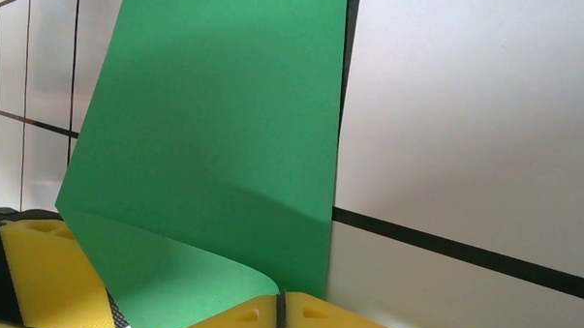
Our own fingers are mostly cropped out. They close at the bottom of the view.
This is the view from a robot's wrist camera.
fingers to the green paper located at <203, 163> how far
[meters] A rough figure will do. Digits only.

0.06

